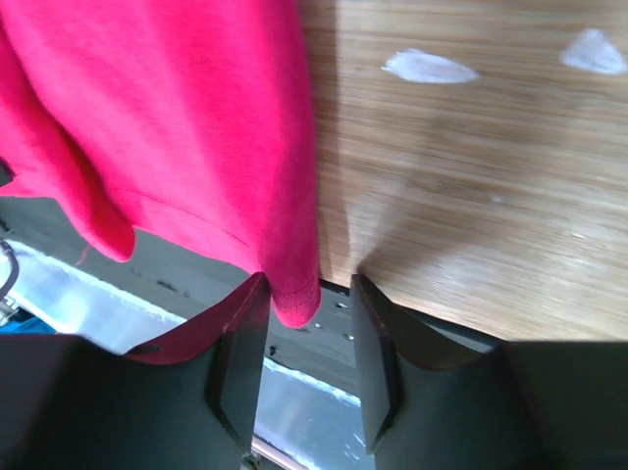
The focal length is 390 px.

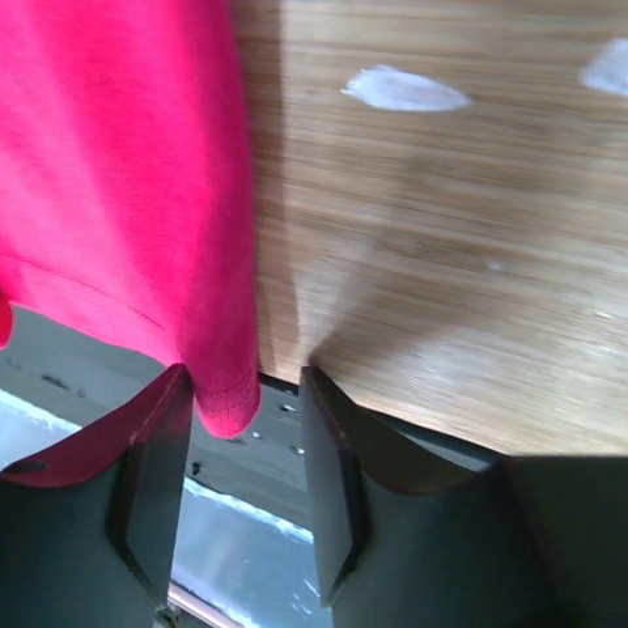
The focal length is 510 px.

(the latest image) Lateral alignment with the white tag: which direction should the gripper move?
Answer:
right
